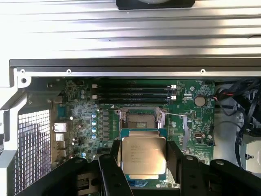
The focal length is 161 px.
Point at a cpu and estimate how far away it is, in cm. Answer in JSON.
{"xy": [143, 156], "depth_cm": 13.8}
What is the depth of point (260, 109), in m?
0.270
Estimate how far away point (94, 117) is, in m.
0.313
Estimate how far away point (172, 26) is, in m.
0.329
